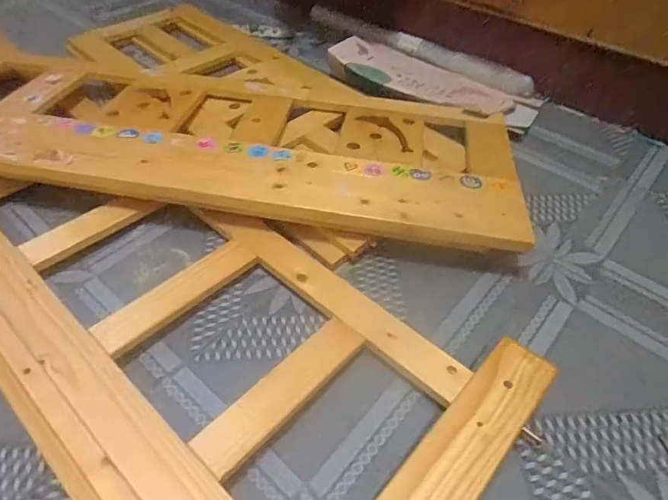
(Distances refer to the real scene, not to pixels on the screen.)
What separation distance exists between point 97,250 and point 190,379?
0.303m

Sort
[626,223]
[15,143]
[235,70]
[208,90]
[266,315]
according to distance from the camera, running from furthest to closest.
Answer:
1. [235,70]
2. [208,90]
3. [626,223]
4. [15,143]
5. [266,315]

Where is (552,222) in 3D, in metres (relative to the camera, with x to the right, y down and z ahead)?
(0.388, -0.050, 0.829)

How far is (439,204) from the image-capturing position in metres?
0.724

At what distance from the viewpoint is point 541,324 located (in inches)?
27.84

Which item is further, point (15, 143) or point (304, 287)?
point (15, 143)

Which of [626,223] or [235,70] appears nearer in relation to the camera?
[626,223]

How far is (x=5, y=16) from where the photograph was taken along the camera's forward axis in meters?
1.381

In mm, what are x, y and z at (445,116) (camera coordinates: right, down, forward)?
(236, -283, 978)

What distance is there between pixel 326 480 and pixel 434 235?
363 mm

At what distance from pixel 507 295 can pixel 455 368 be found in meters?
0.178

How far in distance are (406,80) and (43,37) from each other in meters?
1.119

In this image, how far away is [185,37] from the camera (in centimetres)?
121.1

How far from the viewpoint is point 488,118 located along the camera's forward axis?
0.945m

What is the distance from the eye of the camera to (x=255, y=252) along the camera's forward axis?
73.4 centimetres

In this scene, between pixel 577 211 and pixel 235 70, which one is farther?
pixel 235 70

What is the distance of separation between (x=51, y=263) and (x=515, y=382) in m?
0.667

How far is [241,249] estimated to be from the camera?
744mm

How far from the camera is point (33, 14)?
1437 mm

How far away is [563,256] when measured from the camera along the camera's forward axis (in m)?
0.781

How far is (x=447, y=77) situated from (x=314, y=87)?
0.989 feet

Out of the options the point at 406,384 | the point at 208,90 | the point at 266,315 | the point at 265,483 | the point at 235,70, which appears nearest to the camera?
the point at 265,483

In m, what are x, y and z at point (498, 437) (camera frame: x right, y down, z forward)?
(0.165, 0.188, 0.471)
